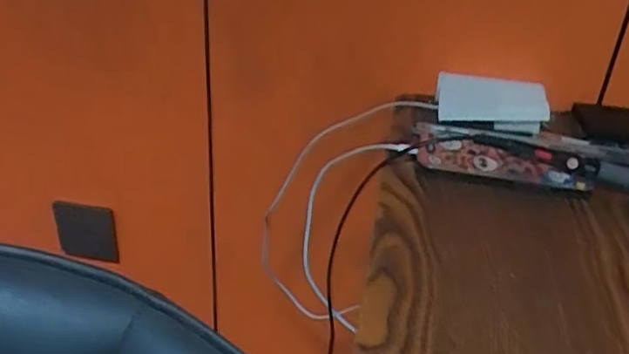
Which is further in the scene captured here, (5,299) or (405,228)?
(5,299)

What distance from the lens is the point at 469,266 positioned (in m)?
0.389

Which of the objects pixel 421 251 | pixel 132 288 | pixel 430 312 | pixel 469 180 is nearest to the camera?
pixel 430 312

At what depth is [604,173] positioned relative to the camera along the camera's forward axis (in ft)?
1.477

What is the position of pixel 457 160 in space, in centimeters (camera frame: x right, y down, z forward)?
(11.2, -1.3, 46.7)

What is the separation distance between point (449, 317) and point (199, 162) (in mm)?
384

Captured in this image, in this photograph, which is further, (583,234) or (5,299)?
(5,299)

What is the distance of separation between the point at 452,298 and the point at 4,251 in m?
0.360

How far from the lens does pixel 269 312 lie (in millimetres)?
972

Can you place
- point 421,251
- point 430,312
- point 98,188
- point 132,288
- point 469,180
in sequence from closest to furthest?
1. point 430,312
2. point 421,251
3. point 469,180
4. point 132,288
5. point 98,188

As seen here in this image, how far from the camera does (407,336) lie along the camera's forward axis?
33.0 cm

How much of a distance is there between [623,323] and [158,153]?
485 millimetres

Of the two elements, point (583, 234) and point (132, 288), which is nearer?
point (583, 234)

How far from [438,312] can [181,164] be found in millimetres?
400

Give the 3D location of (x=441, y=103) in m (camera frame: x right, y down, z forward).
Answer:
(0.108, -0.063, 0.510)

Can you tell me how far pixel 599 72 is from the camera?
54.6cm

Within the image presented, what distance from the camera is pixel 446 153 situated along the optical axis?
468 mm

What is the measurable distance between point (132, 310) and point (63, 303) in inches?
2.35

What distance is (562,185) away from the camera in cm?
45.5

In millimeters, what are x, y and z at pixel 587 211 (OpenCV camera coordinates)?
(203, 26, 444)

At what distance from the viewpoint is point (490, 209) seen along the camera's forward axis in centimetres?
43.6

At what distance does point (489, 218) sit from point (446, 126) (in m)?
0.104

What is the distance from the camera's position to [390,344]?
0.327m
